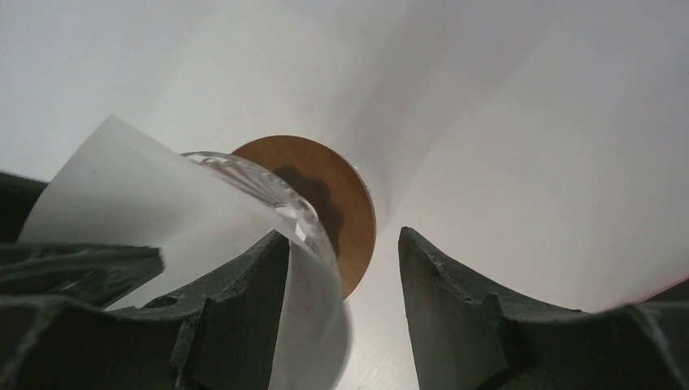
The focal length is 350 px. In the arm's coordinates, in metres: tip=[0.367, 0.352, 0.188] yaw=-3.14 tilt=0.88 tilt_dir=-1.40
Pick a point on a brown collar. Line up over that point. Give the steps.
Brown collar: pixel (344, 191)
Spot straight below the gripper: (356, 226)
Gap right in the image ~ -0.006 m
Gap up in the image ~ 0.018 m
Image right, in the arm's axes = (cos(yaw), sin(yaw)) = (cos(-3.14), sin(-3.14)) = (-1.000, -0.002)
Image up, in the arm's axes = (-sin(yaw), cos(yaw)) = (0.002, -1.000)
Move = gap right * image right + gap up * image up = -0.006 * (-1.000, -0.002) + 0.018 * (0.002, -1.000) = (0.006, -0.018) m
Goal = tip + move = (0.367, 0.352) + (0.006, -0.018) = (0.373, 0.334) m
Length of the move = sqrt(0.006**2 + (-0.018)**2) = 0.019 m
Lined up already (within 0.02 m)? 0.019 < 0.02, so yes
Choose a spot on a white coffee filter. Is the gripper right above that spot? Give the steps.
White coffee filter: pixel (123, 187)
Spot straight below the gripper: (356, 226)
Gap right in the image ~ -0.061 m
Gap up in the image ~ 0.020 m
Image right, in the arm's axes = (cos(yaw), sin(yaw)) = (cos(-3.14), sin(-3.14)) = (-1.000, -0.002)
Image up, in the arm's axes = (-sin(yaw), cos(yaw)) = (0.002, -1.000)
Move = gap right * image right + gap up * image up = -0.061 * (-1.000, -0.002) + 0.020 * (0.002, -1.000) = (0.061, -0.020) m
Goal = tip + move = (0.367, 0.352) + (0.061, -0.020) = (0.428, 0.332) m
Length of the move = sqrt(0.061**2 + (-0.020)**2) = 0.064 m
Lined up (within 0.02 m)? 0.064 >= 0.02, so no
